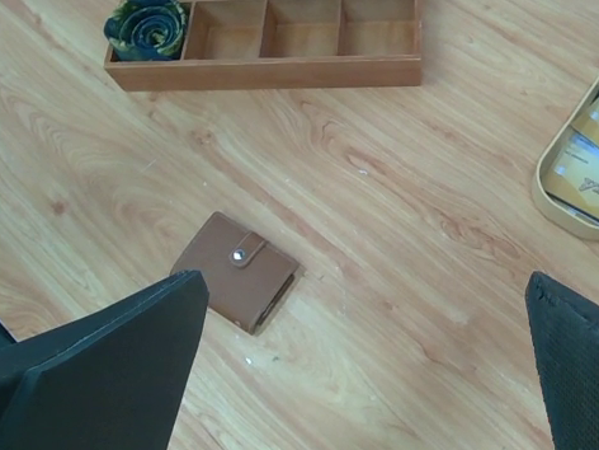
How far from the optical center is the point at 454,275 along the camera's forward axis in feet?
1.678

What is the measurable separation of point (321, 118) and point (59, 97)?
0.319 meters

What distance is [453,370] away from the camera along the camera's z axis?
482 mm

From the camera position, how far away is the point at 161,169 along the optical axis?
2.040 feet

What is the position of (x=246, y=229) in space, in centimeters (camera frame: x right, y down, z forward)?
(-5.0, 0.4, 55.7)

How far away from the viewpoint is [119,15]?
63.1 centimetres

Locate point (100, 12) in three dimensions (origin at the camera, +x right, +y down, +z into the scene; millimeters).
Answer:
(-246, -269, 723)

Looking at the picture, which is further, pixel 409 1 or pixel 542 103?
pixel 409 1

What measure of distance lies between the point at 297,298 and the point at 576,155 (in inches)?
12.29

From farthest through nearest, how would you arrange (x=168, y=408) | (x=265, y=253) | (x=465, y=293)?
(x=265, y=253) → (x=465, y=293) → (x=168, y=408)

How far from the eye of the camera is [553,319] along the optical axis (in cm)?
11.6

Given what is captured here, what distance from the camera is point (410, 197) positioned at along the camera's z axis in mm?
548

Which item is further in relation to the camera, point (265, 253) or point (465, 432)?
point (265, 253)

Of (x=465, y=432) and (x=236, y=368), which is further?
(x=236, y=368)

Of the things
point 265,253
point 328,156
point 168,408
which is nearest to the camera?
point 168,408

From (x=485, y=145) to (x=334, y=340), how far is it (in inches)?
9.91

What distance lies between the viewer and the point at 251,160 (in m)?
0.602

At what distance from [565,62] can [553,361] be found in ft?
1.794

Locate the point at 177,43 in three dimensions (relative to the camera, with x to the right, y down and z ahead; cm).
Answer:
(-13.0, -19.6, 61.0)

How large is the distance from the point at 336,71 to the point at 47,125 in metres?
0.343

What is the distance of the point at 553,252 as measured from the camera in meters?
0.497

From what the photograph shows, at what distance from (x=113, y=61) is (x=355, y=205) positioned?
31.3 cm

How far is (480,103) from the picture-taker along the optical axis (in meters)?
0.568
